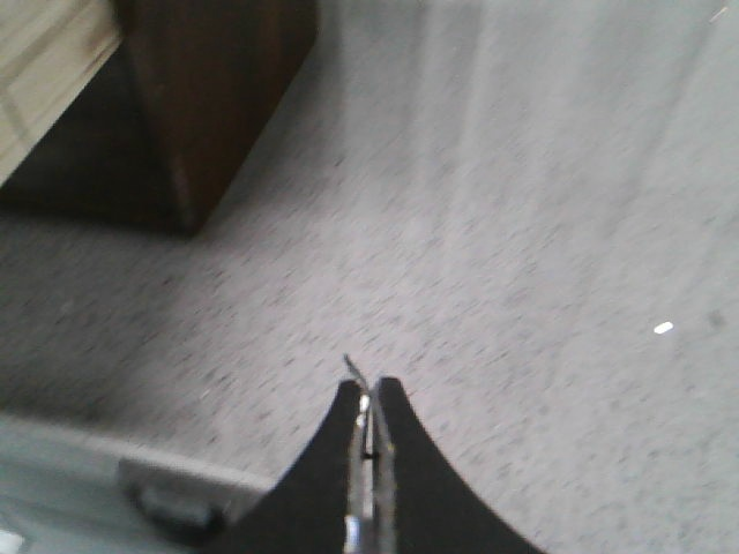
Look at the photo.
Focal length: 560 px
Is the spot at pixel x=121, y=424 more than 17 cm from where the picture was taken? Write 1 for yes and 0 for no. 1
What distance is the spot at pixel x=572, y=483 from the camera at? Somewhere near 23.9 cm.
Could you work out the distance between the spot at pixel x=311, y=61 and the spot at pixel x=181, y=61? ~21.8 cm
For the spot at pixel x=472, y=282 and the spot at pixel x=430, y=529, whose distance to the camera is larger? I think the spot at pixel x=472, y=282.
